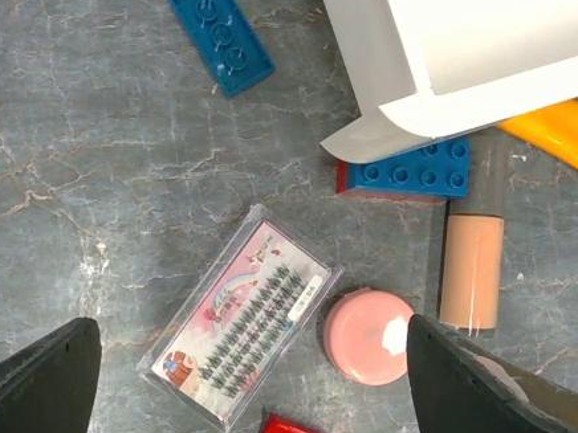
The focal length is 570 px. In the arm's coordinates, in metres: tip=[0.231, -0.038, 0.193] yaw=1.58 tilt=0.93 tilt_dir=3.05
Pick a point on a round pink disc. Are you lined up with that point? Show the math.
Round pink disc: pixel (367, 317)
Spot straight below the gripper: (212, 302)
Offset right in the image: about 0.087 m
Offset up in the image: about -0.009 m
Image right, in the arm's axes = (cos(yaw), sin(yaw)) = (cos(1.58), sin(1.58)) = (-0.009, 1.000)
Image up, in the arm's axes = (-sin(yaw), cos(yaw)) = (-1.000, -0.009)
Move = offset right * image right + offset up * image up = 0.087 * (-0.009, 1.000) + (-0.009) * (-1.000, -0.009) = (0.008, 0.087) m
Target = tip + move = (0.231, -0.038) + (0.008, 0.087) = (0.239, 0.049) m
Distance to move = sqrt(0.008^2 + 0.087^2) = 0.087 m
Lined up (within 0.02 m)? 0.087 >= 0.02, so no
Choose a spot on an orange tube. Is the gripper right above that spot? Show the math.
Orange tube: pixel (570, 130)
Spot straight below the gripper: (212, 302)
Offset right in the image: about 0.216 m
Offset up in the image: about 0.102 m
Image right, in the arm's axes = (cos(yaw), sin(yaw)) = (cos(1.58), sin(1.58)) = (-0.009, 1.000)
Image up, in the arm's axes = (-sin(yaw), cos(yaw)) = (-1.000, -0.009)
Move = offset right * image right + offset up * image up = 0.216 * (-0.009, 1.000) + 0.102 * (-1.000, -0.009) = (-0.104, 0.215) m
Target = tip + move = (0.231, -0.038) + (-0.104, 0.215) = (0.127, 0.177) m
Distance to move = sqrt((-0.104)^2 + 0.215^2) = 0.239 m
Lined up (within 0.02 m)? 0.239 >= 0.02, so no
